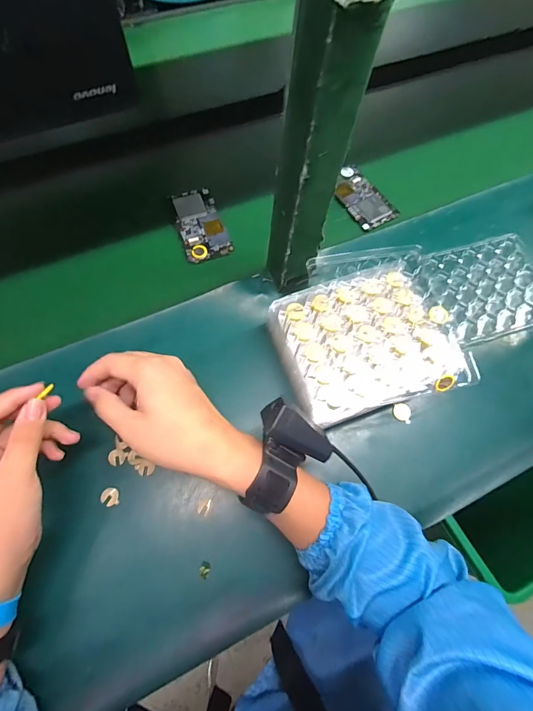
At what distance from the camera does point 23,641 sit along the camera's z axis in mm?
330

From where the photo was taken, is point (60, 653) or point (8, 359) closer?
point (60, 653)

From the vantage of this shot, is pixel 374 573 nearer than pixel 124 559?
Yes

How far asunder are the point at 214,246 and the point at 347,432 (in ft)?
1.012

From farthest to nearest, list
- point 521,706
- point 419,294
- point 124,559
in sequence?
point 419,294 > point 124,559 > point 521,706

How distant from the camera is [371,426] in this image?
43.1 cm

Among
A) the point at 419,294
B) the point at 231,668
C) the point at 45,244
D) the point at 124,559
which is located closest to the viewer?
the point at 124,559

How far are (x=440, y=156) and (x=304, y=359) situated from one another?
2.191 feet

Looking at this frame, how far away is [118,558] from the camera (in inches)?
14.60

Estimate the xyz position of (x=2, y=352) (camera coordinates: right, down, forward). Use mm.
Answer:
(-316, -4, 437)

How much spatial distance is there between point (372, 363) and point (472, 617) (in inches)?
8.76

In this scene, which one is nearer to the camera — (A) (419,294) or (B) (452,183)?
(A) (419,294)

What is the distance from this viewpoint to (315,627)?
503 mm

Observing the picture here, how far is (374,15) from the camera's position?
215 millimetres

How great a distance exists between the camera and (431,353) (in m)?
0.389

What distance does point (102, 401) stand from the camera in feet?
1.041

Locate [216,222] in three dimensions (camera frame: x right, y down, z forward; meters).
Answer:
(-0.072, -0.192, 0.528)

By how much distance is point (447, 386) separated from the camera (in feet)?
1.213

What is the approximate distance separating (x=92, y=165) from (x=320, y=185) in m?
0.424

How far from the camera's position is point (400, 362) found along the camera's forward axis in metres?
0.387

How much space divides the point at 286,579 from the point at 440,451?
0.224m

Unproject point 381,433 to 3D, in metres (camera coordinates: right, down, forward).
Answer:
(0.135, 0.092, 0.430)

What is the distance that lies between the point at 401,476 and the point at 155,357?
299mm
